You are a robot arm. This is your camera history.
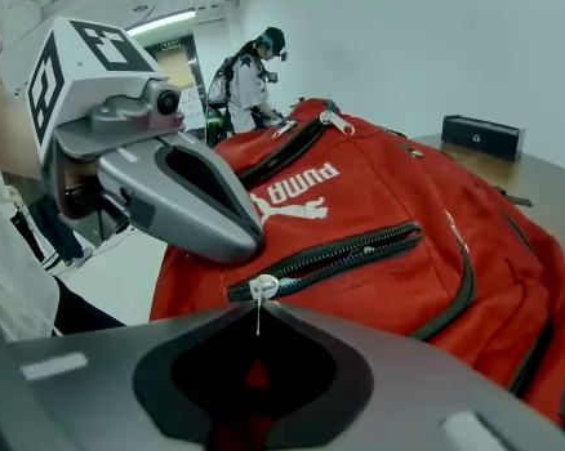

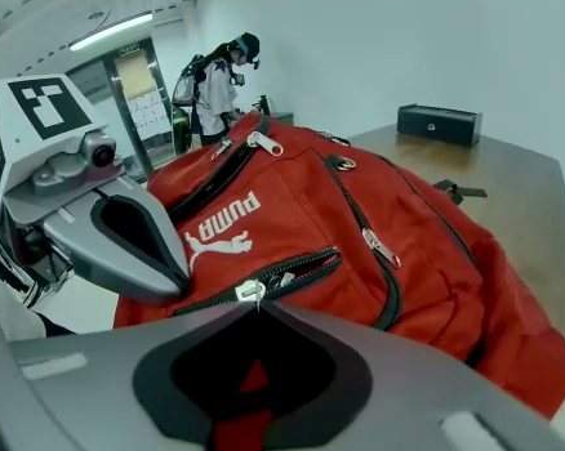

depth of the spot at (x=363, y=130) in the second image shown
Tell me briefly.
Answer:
Around 0.947 m.
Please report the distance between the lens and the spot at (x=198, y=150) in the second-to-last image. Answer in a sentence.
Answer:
The spot at (x=198, y=150) in the second-to-last image sits about 0.136 m away.
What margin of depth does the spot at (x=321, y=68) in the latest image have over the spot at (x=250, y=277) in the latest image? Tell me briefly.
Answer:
0.815 m more distance.
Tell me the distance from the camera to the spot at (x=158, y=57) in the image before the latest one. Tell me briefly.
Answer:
Maybe 2.600 m.
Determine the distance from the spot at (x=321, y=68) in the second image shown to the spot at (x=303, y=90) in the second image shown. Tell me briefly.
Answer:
About 0.251 m, straight-line.
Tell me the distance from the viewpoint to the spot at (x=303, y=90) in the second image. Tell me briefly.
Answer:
Depth: 1.185 m.
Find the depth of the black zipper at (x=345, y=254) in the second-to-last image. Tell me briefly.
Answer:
Depth: 0.119 m.
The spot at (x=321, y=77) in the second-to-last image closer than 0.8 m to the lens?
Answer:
no
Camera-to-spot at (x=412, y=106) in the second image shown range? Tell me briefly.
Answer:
Around 0.556 m.
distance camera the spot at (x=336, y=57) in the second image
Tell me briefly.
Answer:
About 0.824 m from the camera.
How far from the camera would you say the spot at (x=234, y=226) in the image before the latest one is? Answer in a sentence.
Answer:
It's 0.109 m away.
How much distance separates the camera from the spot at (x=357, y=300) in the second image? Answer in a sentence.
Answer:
The depth is 0.140 m.
